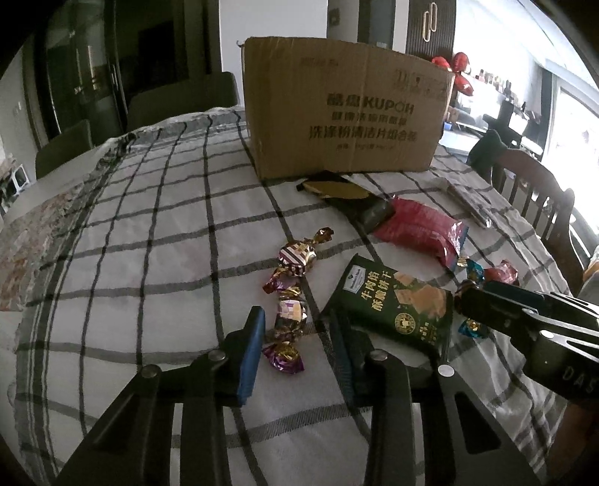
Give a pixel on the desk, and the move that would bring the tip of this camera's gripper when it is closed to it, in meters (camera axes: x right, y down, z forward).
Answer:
[150,239], offset (-0.130, -0.048, 0.045)

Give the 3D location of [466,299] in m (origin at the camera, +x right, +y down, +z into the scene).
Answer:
(0.109, 0.029, 0.117)

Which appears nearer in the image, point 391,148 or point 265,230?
point 265,230

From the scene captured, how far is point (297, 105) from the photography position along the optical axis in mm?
170

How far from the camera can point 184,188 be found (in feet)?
0.75

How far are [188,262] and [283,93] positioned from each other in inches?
6.22

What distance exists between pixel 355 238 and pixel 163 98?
2.306 ft

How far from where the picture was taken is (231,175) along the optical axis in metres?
0.24

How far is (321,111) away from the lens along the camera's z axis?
0.18 metres

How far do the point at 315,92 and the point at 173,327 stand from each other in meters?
0.21

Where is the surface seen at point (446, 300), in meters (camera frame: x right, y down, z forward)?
(0.101, 0.031, 0.129)

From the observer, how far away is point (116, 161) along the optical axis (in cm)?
31.7

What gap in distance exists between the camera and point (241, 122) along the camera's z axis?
392 mm

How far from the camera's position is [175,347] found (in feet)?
0.38

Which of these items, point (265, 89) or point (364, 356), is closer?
point (364, 356)

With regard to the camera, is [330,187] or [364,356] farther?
[330,187]

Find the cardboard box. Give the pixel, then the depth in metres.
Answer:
(344, 112), 0.184 metres

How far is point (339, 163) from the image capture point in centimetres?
23.0

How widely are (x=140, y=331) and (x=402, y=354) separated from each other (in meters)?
0.17
